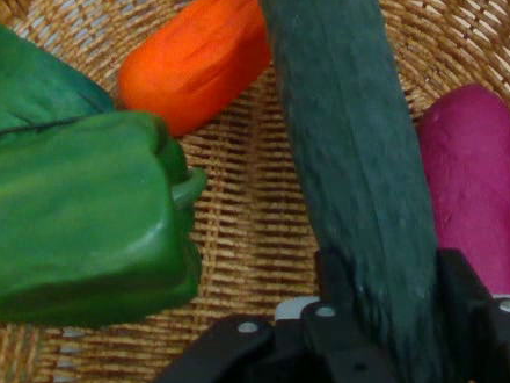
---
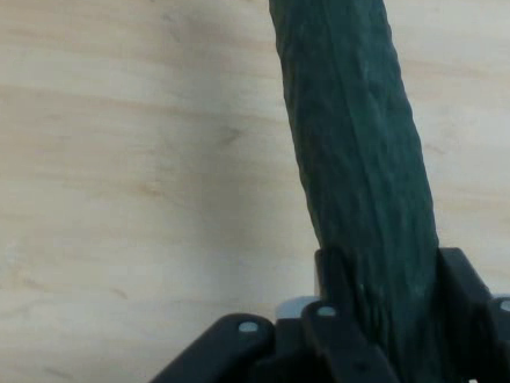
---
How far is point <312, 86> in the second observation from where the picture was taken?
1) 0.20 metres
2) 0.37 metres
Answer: 1) 0.20 metres
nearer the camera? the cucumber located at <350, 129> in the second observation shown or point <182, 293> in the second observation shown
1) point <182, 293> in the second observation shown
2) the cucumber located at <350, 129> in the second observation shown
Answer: 2) the cucumber located at <350, 129> in the second observation shown
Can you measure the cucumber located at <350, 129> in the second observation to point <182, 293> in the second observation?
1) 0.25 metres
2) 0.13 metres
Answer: 2) 0.13 metres
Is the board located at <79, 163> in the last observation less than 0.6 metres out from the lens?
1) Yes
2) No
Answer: 1) Yes
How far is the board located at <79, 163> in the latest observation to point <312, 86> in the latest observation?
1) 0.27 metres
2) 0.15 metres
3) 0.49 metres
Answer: 2) 0.15 metres
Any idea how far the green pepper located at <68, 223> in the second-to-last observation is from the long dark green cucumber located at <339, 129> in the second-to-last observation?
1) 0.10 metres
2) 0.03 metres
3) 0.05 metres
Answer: 1) 0.10 metres
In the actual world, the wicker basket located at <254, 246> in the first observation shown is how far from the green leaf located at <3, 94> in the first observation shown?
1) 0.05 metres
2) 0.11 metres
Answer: 2) 0.11 metres
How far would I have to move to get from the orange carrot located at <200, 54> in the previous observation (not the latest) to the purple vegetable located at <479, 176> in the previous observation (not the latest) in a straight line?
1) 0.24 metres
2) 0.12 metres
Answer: 2) 0.12 metres
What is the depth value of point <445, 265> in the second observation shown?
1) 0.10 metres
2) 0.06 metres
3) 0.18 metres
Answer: 3) 0.18 metres
